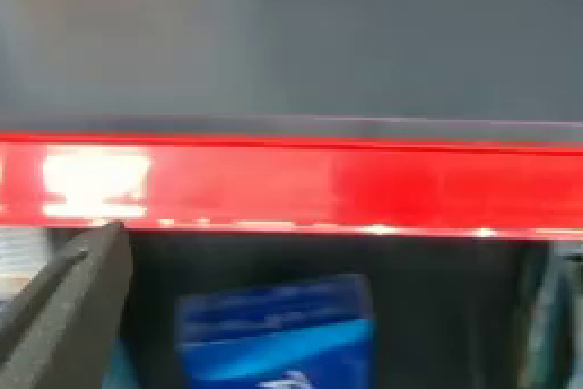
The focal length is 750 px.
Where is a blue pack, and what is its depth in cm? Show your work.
Location: (272, 340)
Opposite edges: (187, 374), (369, 349)
Size in the image = sqrt((369 - 187)^2 + (374 - 349)^2) = 184 px
Physical size ≈ 13.7 cm
Distance from the camera = focal length * physical size / size in the image = 750 * 13.7 / 184 = 55.8 cm
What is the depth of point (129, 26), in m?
0.340
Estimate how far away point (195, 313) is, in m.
0.555
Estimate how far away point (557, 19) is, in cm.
34.2
